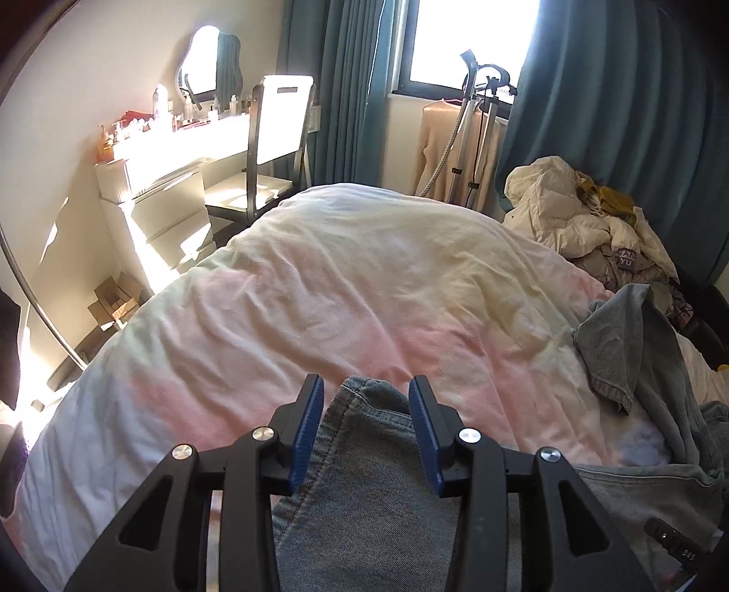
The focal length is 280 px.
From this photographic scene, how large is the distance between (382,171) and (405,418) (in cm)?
157.9

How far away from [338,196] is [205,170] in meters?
0.987

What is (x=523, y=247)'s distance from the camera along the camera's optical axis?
42.3cm

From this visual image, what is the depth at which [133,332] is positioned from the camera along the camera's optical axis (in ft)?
0.771

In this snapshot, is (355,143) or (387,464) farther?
(355,143)

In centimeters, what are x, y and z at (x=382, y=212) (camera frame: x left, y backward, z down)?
(-3.1, -42.5, -15.9)

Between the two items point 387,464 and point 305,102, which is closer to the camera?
point 387,464

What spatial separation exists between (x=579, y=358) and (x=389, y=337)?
0.914 feet

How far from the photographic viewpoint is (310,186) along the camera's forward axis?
1560mm

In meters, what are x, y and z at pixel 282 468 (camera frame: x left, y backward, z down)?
(0.023, -0.069, 0.045)

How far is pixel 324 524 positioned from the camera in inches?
6.09

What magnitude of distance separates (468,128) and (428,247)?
950 mm

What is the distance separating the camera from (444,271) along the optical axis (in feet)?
1.184

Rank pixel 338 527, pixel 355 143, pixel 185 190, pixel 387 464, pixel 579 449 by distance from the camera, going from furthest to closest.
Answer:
pixel 355 143 > pixel 185 190 > pixel 579 449 > pixel 387 464 > pixel 338 527

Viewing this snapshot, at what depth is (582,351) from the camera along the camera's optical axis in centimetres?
29.9

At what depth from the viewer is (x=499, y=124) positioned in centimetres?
99.7

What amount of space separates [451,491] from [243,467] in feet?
0.191

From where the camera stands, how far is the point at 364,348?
10.77 inches

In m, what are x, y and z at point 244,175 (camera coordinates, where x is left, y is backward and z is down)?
(0.596, -1.198, -0.688)

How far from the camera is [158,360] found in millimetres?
218

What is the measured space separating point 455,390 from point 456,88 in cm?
156.9

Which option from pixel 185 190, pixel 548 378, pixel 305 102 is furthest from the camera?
pixel 305 102

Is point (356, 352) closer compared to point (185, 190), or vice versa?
point (356, 352)
